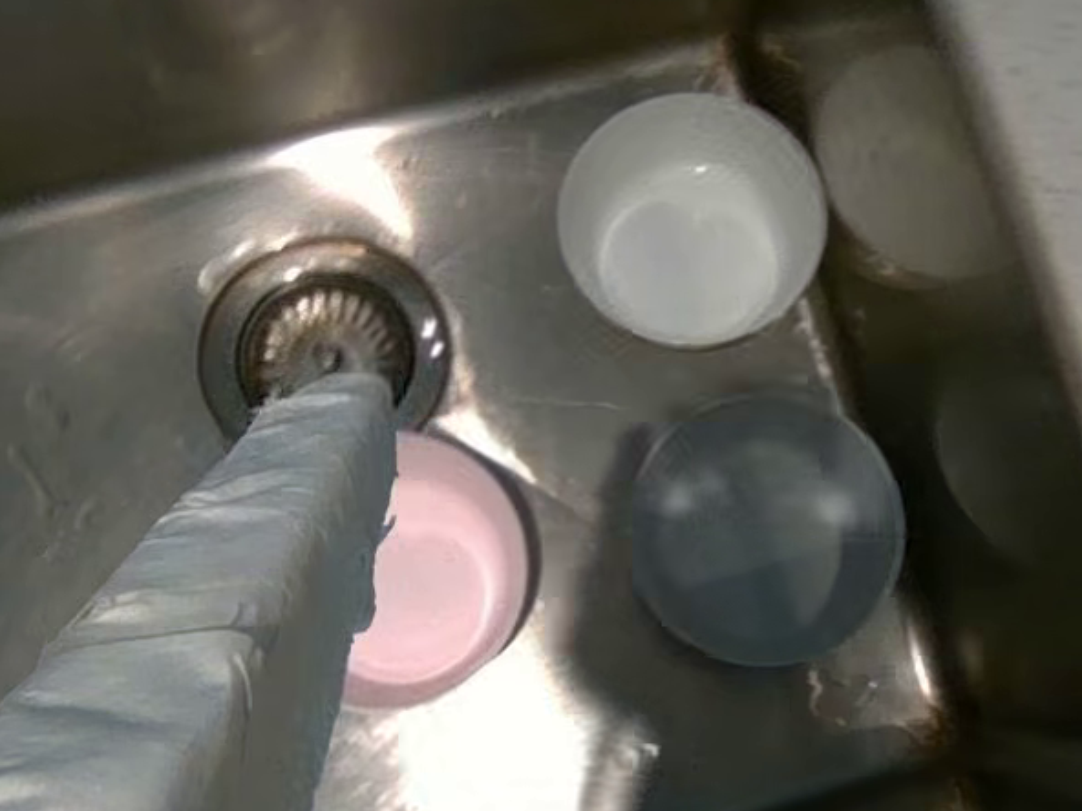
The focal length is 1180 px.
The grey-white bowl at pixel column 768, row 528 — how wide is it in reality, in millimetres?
135

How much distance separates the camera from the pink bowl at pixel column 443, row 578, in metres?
0.576

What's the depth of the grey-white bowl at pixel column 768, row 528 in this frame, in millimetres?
583

